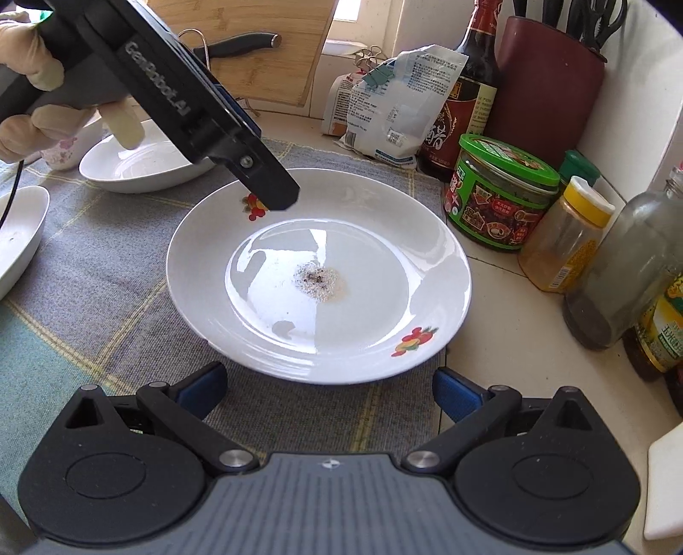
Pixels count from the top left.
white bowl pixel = x=141, y=162
